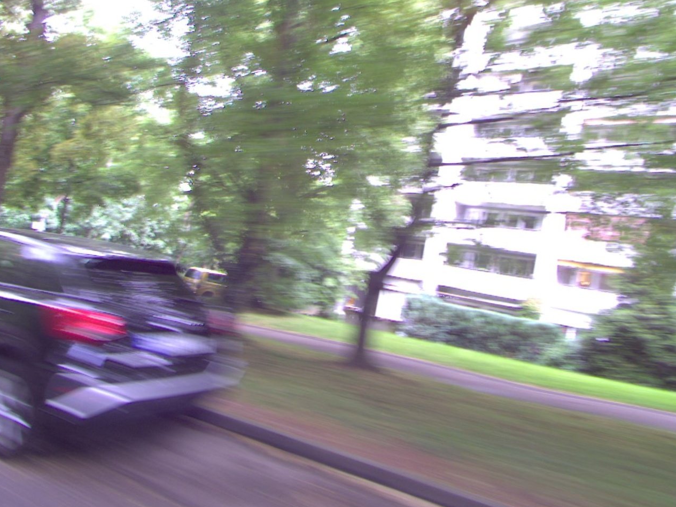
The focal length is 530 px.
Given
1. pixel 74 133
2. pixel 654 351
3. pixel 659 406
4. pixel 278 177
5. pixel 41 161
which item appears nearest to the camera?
pixel 278 177

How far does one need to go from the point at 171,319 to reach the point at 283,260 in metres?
14.4

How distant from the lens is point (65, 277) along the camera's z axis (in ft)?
12.2

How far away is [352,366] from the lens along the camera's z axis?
8948 mm

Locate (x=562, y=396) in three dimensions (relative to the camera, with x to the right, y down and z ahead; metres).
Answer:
(4.58, 2.81, 10.61)

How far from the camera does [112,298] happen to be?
400cm

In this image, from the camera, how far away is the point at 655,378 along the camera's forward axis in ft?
58.9

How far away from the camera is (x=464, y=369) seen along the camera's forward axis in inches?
488

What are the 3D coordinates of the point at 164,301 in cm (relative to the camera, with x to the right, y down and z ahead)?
(-135, 36, 410)

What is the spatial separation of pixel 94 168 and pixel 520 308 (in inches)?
855

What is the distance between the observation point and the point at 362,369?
894 centimetres

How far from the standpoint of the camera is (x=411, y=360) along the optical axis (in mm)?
12495

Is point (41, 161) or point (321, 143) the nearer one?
point (321, 143)

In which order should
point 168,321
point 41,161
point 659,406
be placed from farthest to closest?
point 41,161, point 659,406, point 168,321

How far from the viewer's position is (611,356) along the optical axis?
18.1 meters

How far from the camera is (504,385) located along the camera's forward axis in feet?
36.4

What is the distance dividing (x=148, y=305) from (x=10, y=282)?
3.25 ft

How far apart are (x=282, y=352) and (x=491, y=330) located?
46.6ft

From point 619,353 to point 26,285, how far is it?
19107mm

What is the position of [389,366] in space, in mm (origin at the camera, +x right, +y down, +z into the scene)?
(1095, 2308, 11076)

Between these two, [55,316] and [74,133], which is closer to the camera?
[55,316]

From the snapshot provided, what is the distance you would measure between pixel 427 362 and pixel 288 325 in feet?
15.6

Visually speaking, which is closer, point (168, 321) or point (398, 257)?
point (168, 321)
